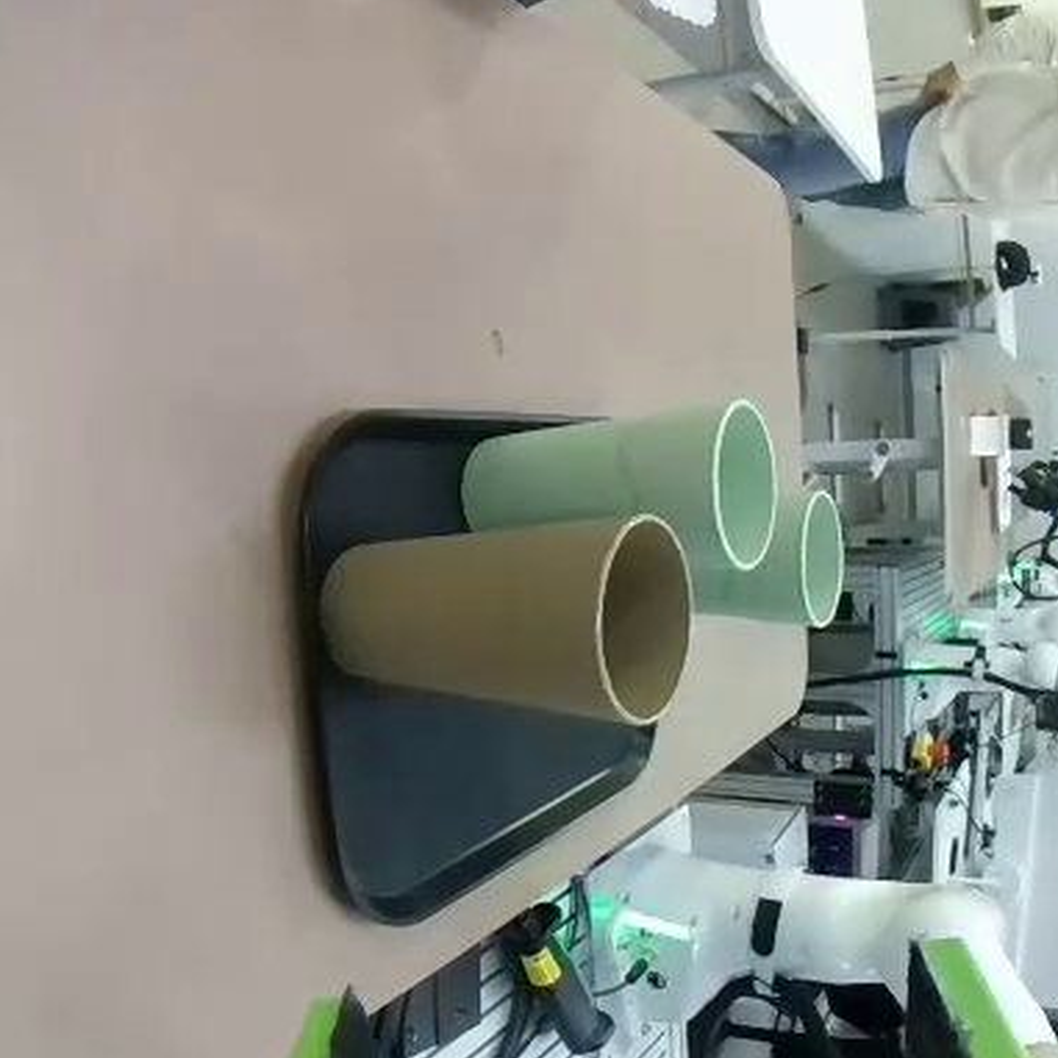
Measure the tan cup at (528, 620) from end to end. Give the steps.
True size ≈ 16.8 cm
Opposite edges: (323, 620), (690, 620)
Apparent size = 690 − 323 = 367 px
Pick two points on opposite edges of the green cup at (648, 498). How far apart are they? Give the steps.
True size ≈ 16.9 cm
Opposite edges: (471, 525), (776, 480)
Apparent size = √((776 − 471)² + (525 − 480)²) = 308 px
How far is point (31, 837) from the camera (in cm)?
31.5
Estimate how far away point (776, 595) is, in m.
0.609
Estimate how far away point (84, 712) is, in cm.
33.9
